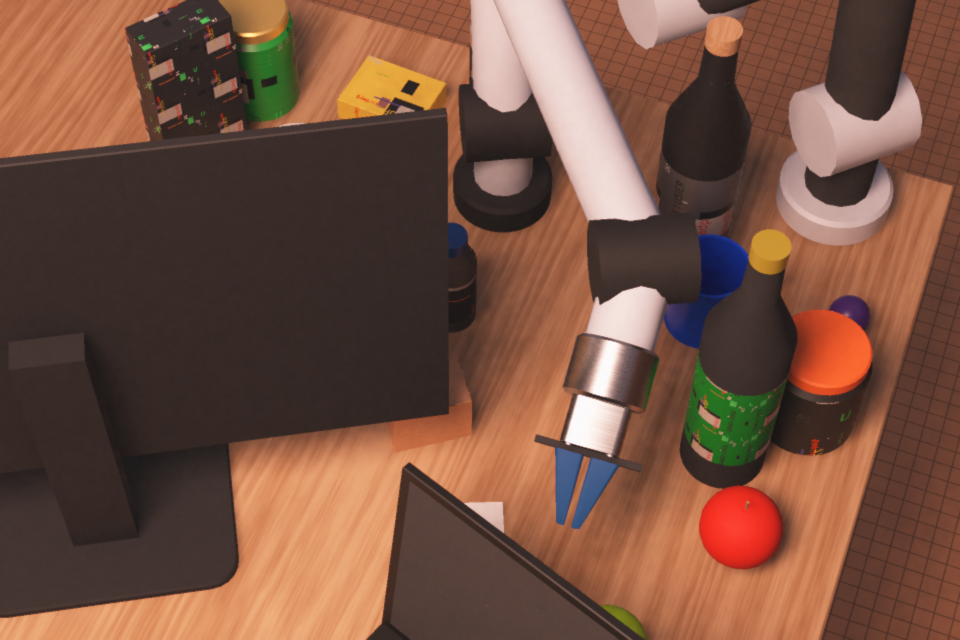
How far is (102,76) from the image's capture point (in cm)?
182.8

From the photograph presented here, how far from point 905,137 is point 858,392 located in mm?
269

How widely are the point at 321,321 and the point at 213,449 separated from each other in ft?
0.890

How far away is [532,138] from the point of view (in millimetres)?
1623

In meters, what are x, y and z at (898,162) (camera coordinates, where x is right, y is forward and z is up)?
(0.630, 2.649, 0.237)

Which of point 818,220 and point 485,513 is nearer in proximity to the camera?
point 485,513

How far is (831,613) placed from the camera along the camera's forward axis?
7.264 ft

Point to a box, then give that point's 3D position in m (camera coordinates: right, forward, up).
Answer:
(187, 71), at (-0.272, 1.635, 0.231)

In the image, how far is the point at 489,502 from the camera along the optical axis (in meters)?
1.536

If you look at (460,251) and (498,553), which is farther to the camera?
(460,251)

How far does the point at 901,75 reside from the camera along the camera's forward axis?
1.616 m

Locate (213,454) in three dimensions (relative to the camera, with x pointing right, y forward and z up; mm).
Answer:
(-235, 1553, -119)

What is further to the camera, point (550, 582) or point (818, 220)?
point (818, 220)

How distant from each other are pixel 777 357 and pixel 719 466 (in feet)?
0.525

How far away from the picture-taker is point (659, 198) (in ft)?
5.308

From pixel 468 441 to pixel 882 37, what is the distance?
1.661 ft

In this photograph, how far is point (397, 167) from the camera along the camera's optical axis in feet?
3.962

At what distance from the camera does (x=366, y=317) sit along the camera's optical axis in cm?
134.4
